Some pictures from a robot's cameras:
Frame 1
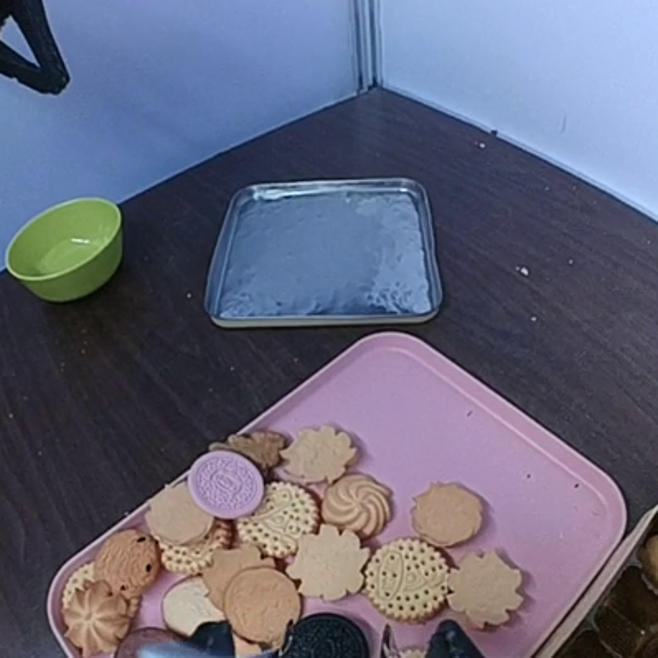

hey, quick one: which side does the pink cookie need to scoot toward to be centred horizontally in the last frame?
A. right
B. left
A
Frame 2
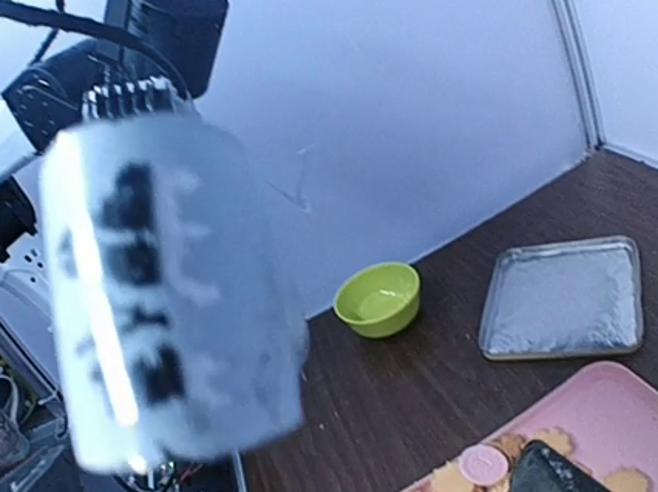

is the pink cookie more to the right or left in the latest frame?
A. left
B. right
B
